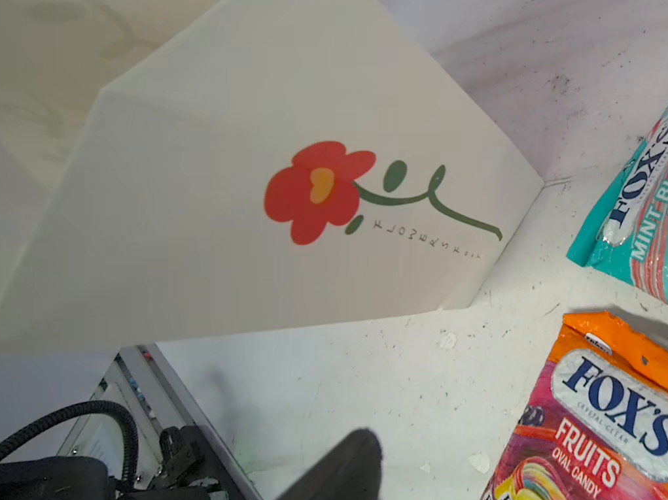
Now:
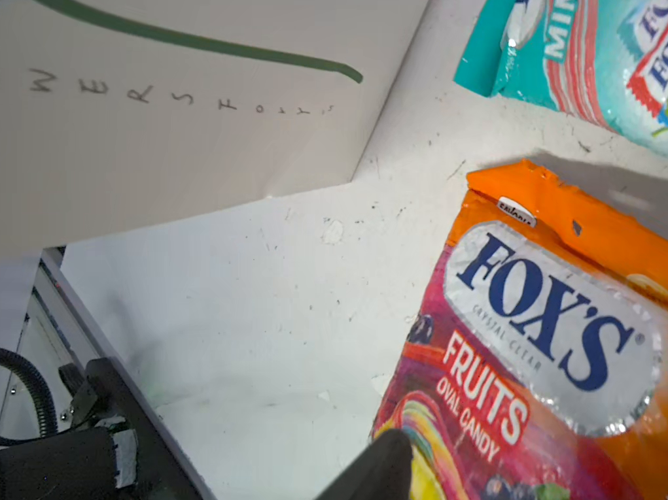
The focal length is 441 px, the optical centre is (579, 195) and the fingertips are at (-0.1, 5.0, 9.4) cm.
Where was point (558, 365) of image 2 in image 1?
[639, 440]
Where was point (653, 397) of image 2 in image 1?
out of view
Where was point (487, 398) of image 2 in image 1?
[592, 459]
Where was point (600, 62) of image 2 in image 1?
[666, 268]
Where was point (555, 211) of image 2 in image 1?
[628, 348]
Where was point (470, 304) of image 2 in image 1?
[574, 401]
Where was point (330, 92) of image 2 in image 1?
[485, 252]
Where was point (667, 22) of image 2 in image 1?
out of view
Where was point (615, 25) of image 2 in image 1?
out of view
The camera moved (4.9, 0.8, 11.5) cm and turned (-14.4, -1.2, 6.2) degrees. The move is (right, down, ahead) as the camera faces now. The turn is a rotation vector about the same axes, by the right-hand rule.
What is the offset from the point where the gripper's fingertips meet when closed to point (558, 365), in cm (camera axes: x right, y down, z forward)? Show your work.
Match in image 1: (639, 440)
Lens distortion: small
With the camera's turn undone = (639, 440) rotated by (14.4, 1.2, -6.2) degrees = (660, 304)
Parallax in x = 660 − 558 = 102 px
Pixels from centre = 660 − 579 = 81 px
Depth = (focal length × move right − pixels from centre × move ahead) / parallax = (441 × 4.9 − 81 × 11.5) / 102 = (2160.9 − 931.5) / 102 = 1229.4 / 102 = 12.1 cm
Right of the camera ≈ -0.6 cm
Down from the camera ≈ 4.4 cm
Offset = (right, down, depth) − fingertips = (-0.6, 4.4, 12.1) − (-0.1, 5.0, 9.4) = (-0.5, -0.6, 2.7) cm
Would the fingertips close on that exact spot? no
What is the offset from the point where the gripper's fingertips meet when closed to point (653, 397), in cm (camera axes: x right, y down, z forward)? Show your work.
Match in image 1: out of view, so can't triangulate
Depth ≈ 10.8 cm
Right of the camera ≈ 1.8 cm
Down from the camera ≈ 4.6 cm
Offset = (right, down, depth) − fingertips = (1.8, 4.6, 10.8) − (-0.1, 5.0, 9.4) = (1.9, -0.4, 1.4) cm
Would the fingertips close on that exact spot? maybe
